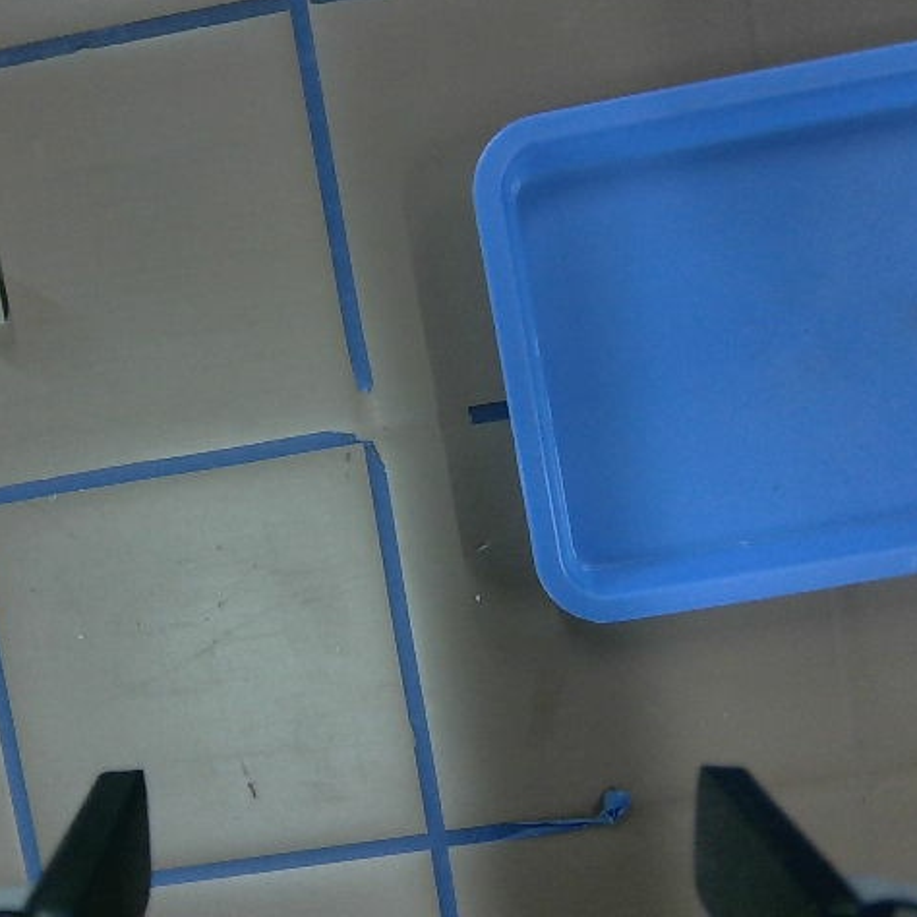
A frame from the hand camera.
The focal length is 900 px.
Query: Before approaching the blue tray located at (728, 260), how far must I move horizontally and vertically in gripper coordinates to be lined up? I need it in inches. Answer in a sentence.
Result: To line the gripper up with the blue tray located at (728, 260) in its own frame, it should move 7.3 inches to the right and 5.0 inches up.
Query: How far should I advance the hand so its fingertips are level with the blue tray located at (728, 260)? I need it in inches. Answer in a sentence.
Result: Counting only the direction the gripper points, the blue tray located at (728, 260) is ahead of the jaw tips by 13.6 inches.
